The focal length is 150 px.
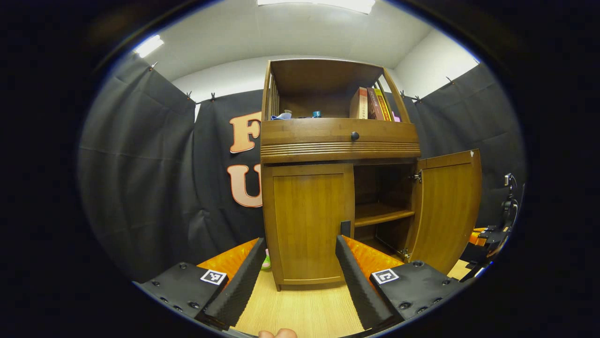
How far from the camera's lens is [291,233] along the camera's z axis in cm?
43.1

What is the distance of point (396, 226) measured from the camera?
0.571 m

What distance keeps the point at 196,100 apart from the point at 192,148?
64.2 centimetres

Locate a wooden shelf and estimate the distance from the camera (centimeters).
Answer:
(382,214), 50.2 centimeters

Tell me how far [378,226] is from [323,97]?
98.0 centimetres

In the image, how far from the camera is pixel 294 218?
0.433 m

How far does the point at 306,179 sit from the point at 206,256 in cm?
96.4

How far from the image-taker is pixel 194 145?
2.939 feet

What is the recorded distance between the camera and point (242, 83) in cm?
153.1

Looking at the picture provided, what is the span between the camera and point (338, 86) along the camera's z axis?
2.500ft

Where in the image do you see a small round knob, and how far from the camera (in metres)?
(354, 135), 0.418 metres

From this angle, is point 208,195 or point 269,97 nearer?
point 269,97

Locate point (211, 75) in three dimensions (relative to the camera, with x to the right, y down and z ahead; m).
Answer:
(-1.364, -1.682, 1.576)

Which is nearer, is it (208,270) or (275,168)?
(208,270)

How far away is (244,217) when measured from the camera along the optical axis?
37.64 inches

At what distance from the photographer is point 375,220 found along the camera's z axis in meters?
0.445

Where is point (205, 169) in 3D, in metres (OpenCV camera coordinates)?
(-0.661, -0.012, 0.917)

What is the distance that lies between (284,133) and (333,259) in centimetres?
50.1

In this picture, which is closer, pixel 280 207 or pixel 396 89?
pixel 280 207
